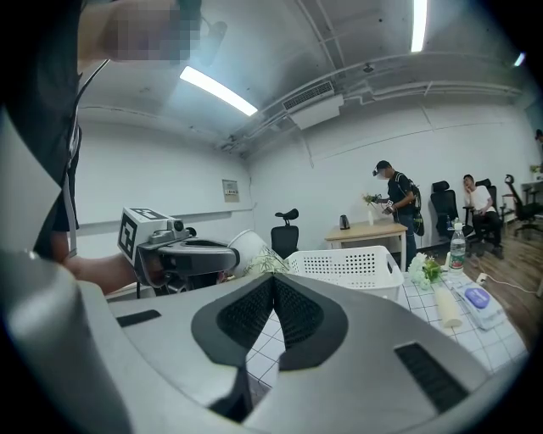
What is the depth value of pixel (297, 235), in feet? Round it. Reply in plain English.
The distance between the lens and pixel (297, 235) is 5 ft.

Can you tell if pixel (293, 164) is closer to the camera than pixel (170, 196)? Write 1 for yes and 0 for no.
0

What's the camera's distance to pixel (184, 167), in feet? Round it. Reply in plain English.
Pixel (184, 167) sits 7 ft from the camera.

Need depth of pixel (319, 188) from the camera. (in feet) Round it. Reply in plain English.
The photo places pixel (319, 188) at a depth of 9 ft.

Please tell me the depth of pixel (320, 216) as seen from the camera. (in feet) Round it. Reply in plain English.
The range from the camera to pixel (320, 216) is 9 ft.

